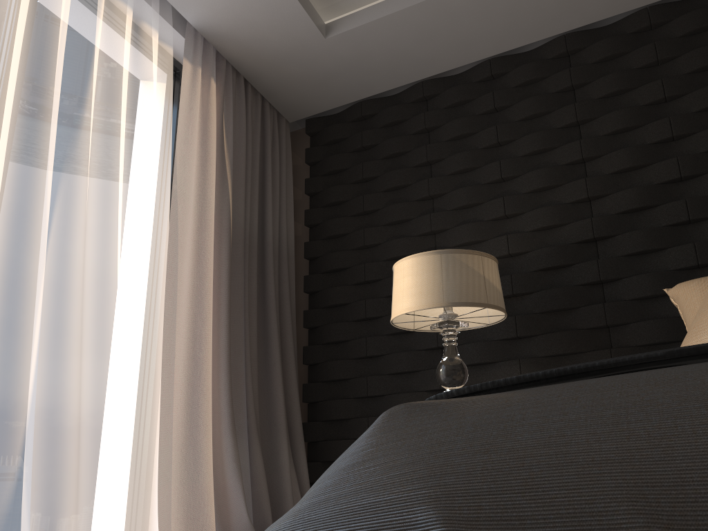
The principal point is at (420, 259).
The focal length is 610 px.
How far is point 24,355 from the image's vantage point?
182cm

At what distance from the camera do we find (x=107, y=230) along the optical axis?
2246 mm

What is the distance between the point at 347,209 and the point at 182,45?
1.17 metres

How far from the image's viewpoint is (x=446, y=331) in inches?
93.6

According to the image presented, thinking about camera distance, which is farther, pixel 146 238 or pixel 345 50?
pixel 345 50

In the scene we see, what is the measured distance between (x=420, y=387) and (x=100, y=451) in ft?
4.57

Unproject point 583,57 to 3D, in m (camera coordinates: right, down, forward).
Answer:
(0.81, -1.00, 3.02)

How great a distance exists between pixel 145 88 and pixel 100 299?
0.93 metres

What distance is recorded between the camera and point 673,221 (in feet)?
8.56

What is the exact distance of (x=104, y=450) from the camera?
6.90 ft

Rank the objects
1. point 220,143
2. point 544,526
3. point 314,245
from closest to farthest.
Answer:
1. point 544,526
2. point 220,143
3. point 314,245

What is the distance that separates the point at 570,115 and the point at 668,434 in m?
2.65

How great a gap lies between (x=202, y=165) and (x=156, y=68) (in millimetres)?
456

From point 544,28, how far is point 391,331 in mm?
1700

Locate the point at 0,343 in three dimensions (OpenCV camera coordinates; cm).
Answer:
(-126, 25, 182)

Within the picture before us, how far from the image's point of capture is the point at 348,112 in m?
3.61

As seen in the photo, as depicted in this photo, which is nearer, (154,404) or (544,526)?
(544,526)

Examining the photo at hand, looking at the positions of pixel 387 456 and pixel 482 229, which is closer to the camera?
pixel 387 456

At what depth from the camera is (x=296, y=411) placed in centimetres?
311

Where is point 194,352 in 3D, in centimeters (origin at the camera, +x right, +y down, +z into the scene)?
(-95, 39, 256)

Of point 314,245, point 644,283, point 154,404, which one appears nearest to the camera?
point 154,404

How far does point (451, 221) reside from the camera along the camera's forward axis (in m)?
3.10

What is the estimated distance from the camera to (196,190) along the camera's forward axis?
279cm
